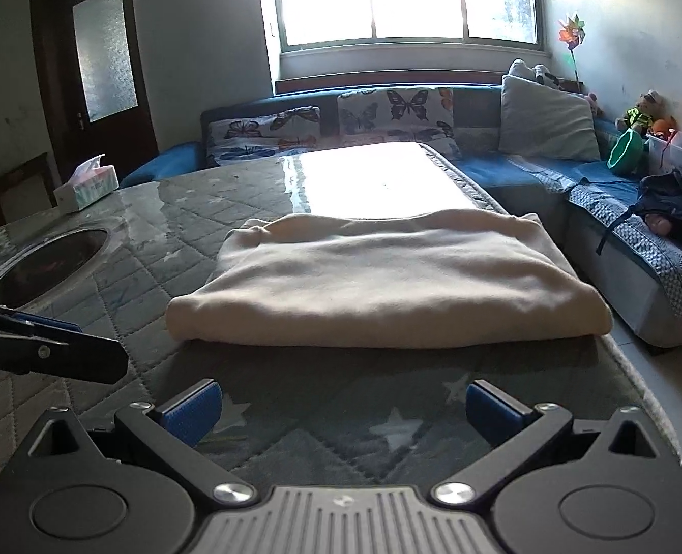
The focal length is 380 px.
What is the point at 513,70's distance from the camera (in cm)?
181.4

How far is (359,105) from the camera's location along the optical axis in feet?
5.897

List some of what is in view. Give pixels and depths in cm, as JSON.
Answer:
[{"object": "round inset", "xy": [46, 265], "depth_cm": 42.0}, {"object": "tissue box", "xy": [87, 189], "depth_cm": 61.6}, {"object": "blue sofa", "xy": [649, 245], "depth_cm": 90.5}]

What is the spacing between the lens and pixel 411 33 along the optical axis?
2366 mm

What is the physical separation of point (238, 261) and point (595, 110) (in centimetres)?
244.2

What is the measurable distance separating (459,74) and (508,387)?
8.450 feet

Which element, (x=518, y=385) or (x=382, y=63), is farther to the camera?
(x=382, y=63)

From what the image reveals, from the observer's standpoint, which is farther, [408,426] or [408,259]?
[408,259]

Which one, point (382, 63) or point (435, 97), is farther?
point (382, 63)

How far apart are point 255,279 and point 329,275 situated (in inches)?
1.96

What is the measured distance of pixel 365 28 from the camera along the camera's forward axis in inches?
92.55

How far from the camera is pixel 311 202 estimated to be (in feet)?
1.464

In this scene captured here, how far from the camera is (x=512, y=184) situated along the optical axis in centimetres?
140.8

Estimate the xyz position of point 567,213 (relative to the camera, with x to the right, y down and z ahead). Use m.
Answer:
(0.962, -0.278, 1.387)

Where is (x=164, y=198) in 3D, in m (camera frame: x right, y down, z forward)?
(-0.289, -0.131, 0.565)

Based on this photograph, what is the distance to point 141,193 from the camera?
0.625 metres

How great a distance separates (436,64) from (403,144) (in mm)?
2196

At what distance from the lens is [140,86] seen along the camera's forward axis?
6.068 ft
